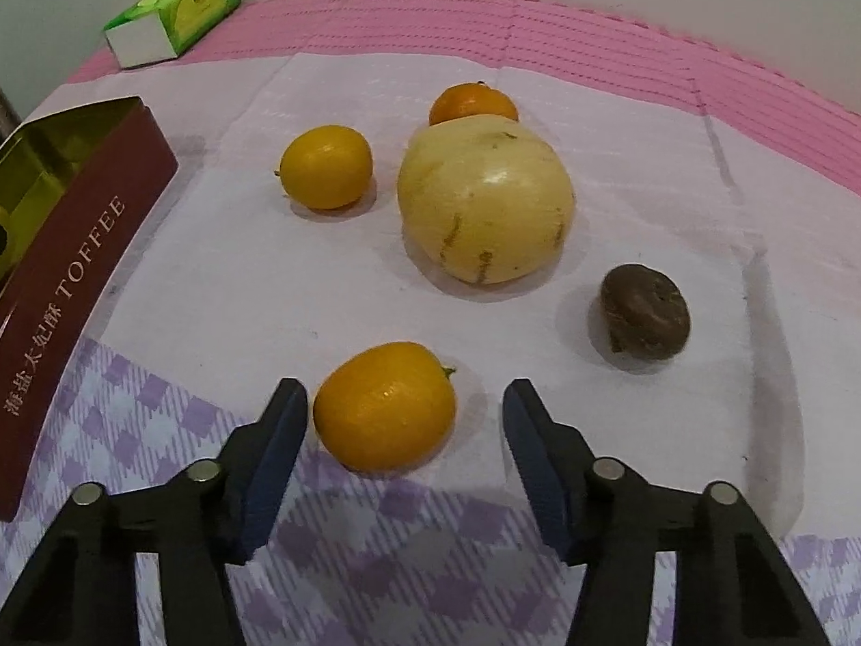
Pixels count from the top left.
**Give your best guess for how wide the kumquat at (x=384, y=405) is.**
3.9 centimeters.

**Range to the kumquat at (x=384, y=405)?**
10.3 centimeters.

